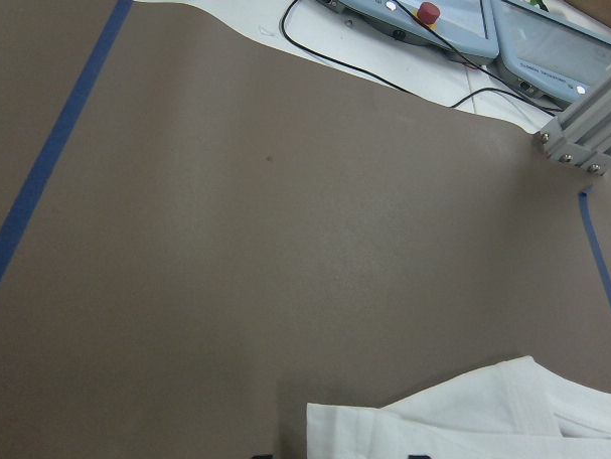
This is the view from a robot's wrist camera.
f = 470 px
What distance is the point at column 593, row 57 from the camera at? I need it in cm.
78.0 cm.
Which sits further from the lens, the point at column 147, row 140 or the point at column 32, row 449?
The point at column 147, row 140.
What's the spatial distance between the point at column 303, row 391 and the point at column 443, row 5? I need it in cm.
64.7 cm.
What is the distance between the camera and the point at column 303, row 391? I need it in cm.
23.6 cm.
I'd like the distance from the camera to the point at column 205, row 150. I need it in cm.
29.6 cm.
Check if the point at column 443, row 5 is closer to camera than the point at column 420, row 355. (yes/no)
No.
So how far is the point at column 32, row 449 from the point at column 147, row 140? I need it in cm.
17.3 cm.
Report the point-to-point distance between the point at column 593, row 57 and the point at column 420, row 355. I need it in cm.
75.2 cm.
